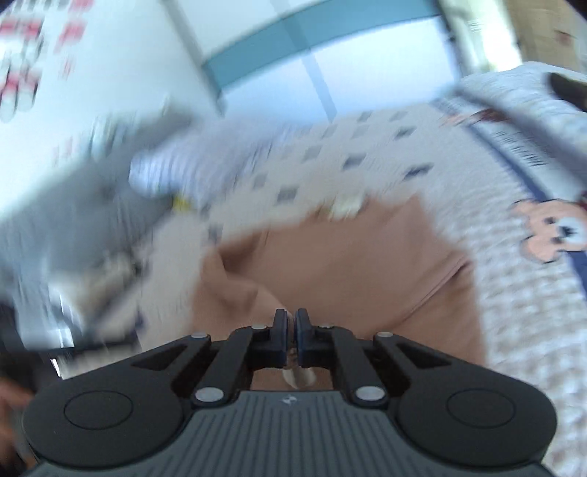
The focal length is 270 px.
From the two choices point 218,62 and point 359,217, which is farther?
point 218,62

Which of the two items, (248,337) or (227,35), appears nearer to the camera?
(248,337)

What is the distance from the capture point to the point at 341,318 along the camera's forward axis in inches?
9.90

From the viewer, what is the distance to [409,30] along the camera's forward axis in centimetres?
107.7

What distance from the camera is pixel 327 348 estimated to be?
0.089 metres

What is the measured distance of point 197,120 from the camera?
4.213 ft

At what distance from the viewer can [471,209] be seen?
31.1 cm

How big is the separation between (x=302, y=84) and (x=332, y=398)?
1.838 metres

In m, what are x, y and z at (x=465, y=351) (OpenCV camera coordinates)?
(0.139, 0.081, 0.172)

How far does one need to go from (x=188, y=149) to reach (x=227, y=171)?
16.8cm

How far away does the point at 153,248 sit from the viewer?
2.328 feet

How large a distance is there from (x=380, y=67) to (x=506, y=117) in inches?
41.45

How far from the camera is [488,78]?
599 mm

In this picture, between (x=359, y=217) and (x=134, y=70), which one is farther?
(x=134, y=70)

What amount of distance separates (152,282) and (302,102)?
154.5cm

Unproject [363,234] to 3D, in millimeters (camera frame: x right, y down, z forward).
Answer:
(99, -19, 352)

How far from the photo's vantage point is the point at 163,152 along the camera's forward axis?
2.938 feet

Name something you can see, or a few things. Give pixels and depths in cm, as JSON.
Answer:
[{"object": "brown garment", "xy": [349, 264], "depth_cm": 31.4}]
